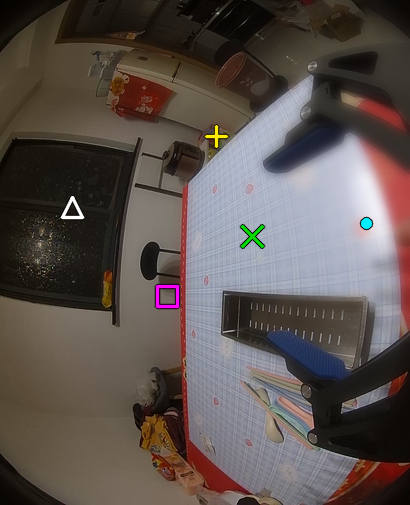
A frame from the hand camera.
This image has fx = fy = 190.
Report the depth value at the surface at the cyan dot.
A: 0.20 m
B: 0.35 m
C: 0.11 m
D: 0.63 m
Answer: A
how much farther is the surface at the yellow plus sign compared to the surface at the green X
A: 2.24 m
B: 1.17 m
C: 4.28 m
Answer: B
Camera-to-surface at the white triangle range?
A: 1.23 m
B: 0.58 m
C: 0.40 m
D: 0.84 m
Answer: A
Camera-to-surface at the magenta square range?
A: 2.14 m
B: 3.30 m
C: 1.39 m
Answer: C
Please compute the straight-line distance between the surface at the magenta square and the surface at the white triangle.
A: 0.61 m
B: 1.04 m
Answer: B
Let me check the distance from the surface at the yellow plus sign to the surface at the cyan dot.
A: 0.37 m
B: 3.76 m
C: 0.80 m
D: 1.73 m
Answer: D
